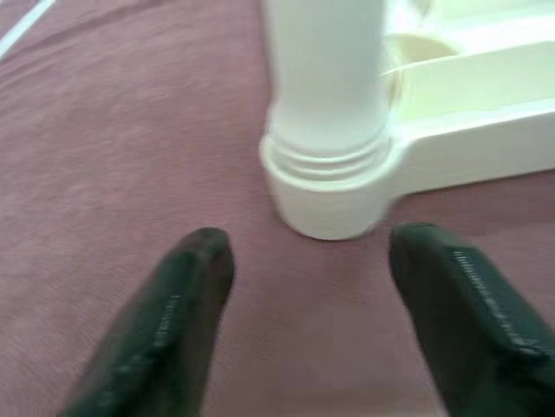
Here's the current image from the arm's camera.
Prompt: 400 mm — is the spot at pixel 140,168 closer than that to the camera?
Response: Yes

Prompt: Which is the far one, the spot at pixel 395,215 or the spot at pixel 114,332? Use a full sentence.
Response: For the spot at pixel 395,215 versus the spot at pixel 114,332, the deeper object is the spot at pixel 395,215.

Prompt: How far does the spot at pixel 339,389 lie from the point of view of this shot? Use a full sentence.
Response: The spot at pixel 339,389 lies at roughly 121 mm from the camera.

Prompt: Find the distance between the spot at pixel 9,376 and the camera. Use a full sentence.
Response: The distance from the camera to the spot at pixel 9,376 is 148 mm.

Prompt: Which sits in front relative to the camera, the spot at pixel 22,66 or the spot at pixel 252,57? Use a full sentence.
Response: From the camera's viewpoint, the closer of the spot at pixel 22,66 and the spot at pixel 252,57 is the spot at pixel 252,57.

